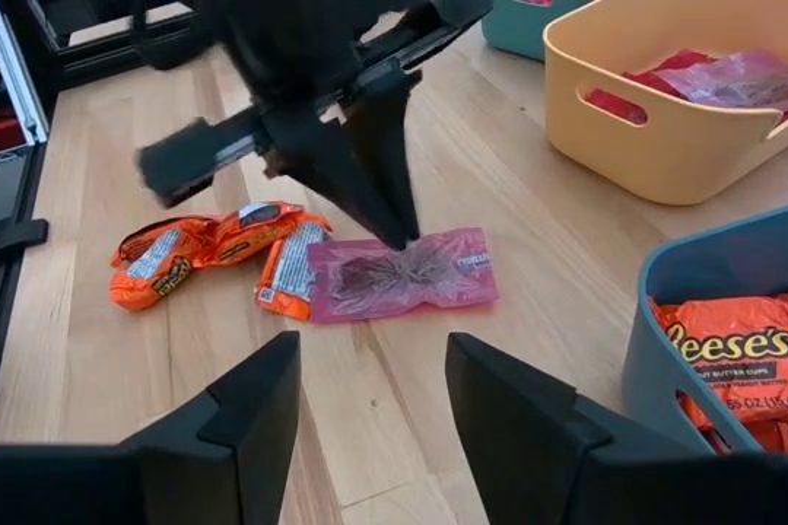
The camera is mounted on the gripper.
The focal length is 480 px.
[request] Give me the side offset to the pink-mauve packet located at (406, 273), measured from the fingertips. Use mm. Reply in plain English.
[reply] For the fingers to line up with the pink-mauve packet located at (406, 273), the hand should shift 35 mm right.
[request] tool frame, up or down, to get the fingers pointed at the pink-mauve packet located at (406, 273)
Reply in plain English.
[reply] To aim directly at the pink-mauve packet located at (406, 273), the end effector must shift, in its own frame, down.
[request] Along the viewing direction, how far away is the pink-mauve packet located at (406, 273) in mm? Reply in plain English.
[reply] In this image, the depth of the pink-mauve packet located at (406, 273) is roughly 294 mm.
